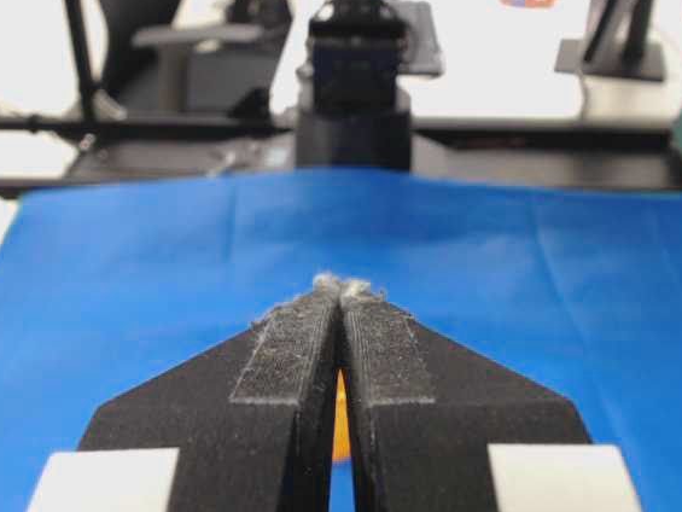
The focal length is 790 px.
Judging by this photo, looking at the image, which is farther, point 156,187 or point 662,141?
point 662,141

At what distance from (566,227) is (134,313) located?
1.331ft

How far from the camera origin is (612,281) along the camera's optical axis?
2.238ft

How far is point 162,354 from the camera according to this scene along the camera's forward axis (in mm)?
592

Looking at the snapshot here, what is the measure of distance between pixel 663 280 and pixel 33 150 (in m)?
0.69

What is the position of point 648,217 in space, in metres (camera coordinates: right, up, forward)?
(0.300, 0.037, 0.763)

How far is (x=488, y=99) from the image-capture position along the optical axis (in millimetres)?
1104

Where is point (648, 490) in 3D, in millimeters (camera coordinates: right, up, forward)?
(196, -149, 494)

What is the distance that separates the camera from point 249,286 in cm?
66.9

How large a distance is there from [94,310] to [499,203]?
395mm

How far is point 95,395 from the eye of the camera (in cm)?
55.3

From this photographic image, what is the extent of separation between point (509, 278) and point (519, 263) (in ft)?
0.08

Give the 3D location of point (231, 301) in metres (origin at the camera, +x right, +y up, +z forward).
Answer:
(-0.091, -0.038, 0.650)

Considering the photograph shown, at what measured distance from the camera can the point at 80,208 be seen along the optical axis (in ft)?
2.52

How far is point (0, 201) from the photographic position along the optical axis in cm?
80.2

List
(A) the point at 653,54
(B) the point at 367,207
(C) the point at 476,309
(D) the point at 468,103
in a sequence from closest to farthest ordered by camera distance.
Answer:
1. (C) the point at 476,309
2. (B) the point at 367,207
3. (D) the point at 468,103
4. (A) the point at 653,54

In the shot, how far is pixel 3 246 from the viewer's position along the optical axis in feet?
2.35

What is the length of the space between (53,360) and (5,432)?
0.08 m

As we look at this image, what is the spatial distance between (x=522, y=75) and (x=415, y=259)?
23.67 inches

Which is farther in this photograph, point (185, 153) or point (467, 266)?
point (185, 153)

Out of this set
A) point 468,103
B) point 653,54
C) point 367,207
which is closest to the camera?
point 367,207

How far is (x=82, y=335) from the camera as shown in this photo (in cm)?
61.1

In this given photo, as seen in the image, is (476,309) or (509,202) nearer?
(476,309)
